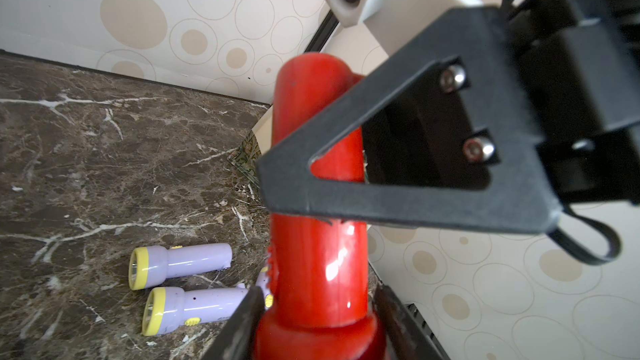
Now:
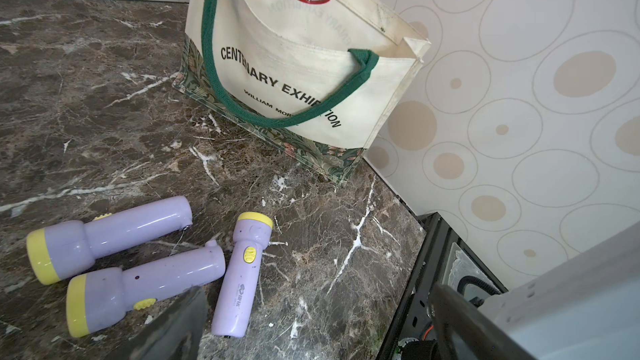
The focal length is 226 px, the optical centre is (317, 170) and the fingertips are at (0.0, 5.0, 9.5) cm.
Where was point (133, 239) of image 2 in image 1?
[192, 269]
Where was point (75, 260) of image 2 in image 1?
[158, 275]
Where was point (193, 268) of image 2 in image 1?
[229, 302]
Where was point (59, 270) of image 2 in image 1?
[148, 280]
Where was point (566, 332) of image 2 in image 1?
out of view
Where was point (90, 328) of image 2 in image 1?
[158, 331]
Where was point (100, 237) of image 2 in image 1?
[175, 262]
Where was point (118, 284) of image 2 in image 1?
[182, 300]
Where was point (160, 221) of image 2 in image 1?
[211, 260]
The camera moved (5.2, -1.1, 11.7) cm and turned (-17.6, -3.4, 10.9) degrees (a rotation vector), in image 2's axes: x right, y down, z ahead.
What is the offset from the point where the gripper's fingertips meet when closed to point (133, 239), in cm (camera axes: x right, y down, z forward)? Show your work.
Same point in image 1: (192, 269)
Lens distortion: small
Corrected for the turn = (192, 269) rotated by (17.6, 3.4, -10.9) degrees = (231, 210)
Parallax in x = 231 - 133 = 98 px
Pixels from centre = 231 - 317 = -86 px
Depth = (focal length × move right - pixels from centre × move ahead) / parallax = (226 × 5.2 - (-86) × 11.7) / 98 = (1175.2 - (-1006.2)) / 98 = 2181.4 / 98 = 22.3 cm
Right of the camera ≈ -18.2 cm
Down from the camera ≈ 6.4 cm
Offset = (right, down, depth) - fingertips = (-18.2, 6.4, 22.3) - (0.0, 5.0, 9.5) = (-18.2, 1.4, 12.8) cm
Would closing now pinch that exact spot? no
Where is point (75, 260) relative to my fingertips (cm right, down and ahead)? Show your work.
Same point in image 1: (158, 275)
Lens distortion: small
Corrected for the turn = (158, 275) rotated by (17.6, 3.4, -10.9) degrees = (205, 220)
Parallax in x = 205 - 75 = 130 px
Pixels from centre = 205 - 317 = -112 px
Depth = (focal length × move right - pixels from centre × move ahead) / parallax = (226 × 5.2 - (-112) × 11.7) / 130 = (1175.2 - (-1310.4)) / 130 = 2485.6 / 130 = 19.1 cm
Right of the camera ≈ -20.5 cm
Down from the camera ≈ 7.2 cm
Offset = (right, down, depth) - fingertips = (-20.5, 7.2, 19.1) - (0.0, 5.0, 9.5) = (-20.5, 2.2, 9.6) cm
Would closing now pinch that exact spot? no
